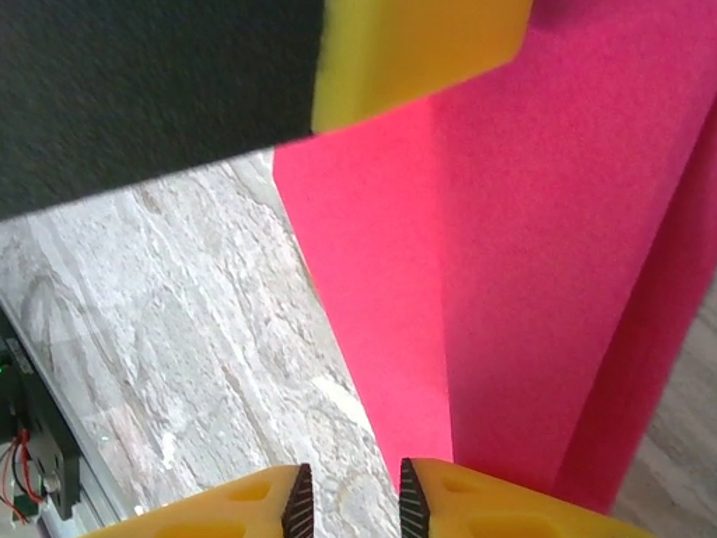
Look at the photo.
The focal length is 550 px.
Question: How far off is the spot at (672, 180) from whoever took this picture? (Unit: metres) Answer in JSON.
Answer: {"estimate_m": 0.072}

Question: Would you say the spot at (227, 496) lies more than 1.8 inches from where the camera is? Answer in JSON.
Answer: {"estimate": true}

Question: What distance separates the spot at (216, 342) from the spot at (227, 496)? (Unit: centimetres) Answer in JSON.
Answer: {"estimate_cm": 10.2}

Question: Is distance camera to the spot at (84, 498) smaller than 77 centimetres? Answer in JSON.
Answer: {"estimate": true}

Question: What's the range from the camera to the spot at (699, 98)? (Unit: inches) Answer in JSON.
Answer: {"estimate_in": 2.7}

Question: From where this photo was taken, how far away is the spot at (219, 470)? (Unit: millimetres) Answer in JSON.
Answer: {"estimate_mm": 189}

